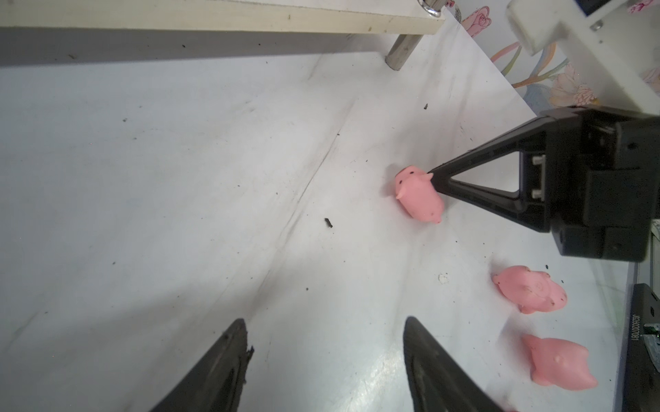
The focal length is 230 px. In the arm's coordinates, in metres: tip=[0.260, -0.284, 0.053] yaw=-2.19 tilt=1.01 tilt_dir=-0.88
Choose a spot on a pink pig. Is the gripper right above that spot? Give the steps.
Pink pig: pixel (418, 194)
Where the gripper would land: (293, 334)
Offset right in the image ≈ 0.091 m
Offset up in the image ≈ 0.092 m
Image right, in the arm's axes = (cos(yaw), sin(yaw)) = (cos(-2.19), sin(-2.19)) = (-0.580, -0.814)
Image up, in the arm's axes = (-sin(yaw), cos(yaw)) = (0.814, -0.580)
Move = offset right · image right + offset up · image up = 0.091 · (-0.580, -0.814) + 0.092 · (0.814, -0.580) = (0.022, -0.127) m
Goal = tip + move = (0.260, -0.284) + (0.022, -0.127) = (0.282, -0.411) m
Length of the move = √(0.022² + (-0.127)²) = 0.129 m
Lined up (within 0.02 m)? 0.129 ≥ 0.02, so no
